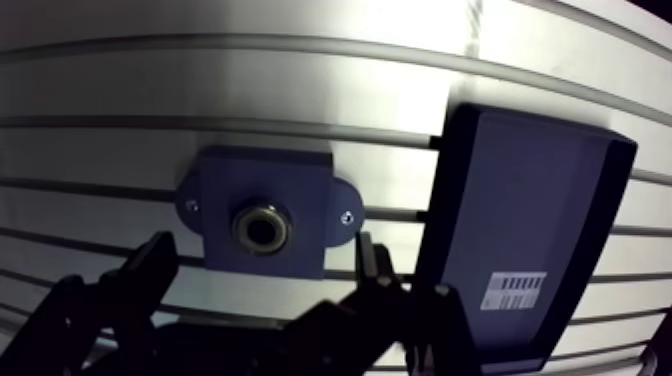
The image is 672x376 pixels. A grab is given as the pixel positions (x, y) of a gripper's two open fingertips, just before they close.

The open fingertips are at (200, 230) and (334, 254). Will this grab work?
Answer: Yes

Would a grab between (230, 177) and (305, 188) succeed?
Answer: No

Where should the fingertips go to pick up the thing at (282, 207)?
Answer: [[196, 203], [340, 215]]

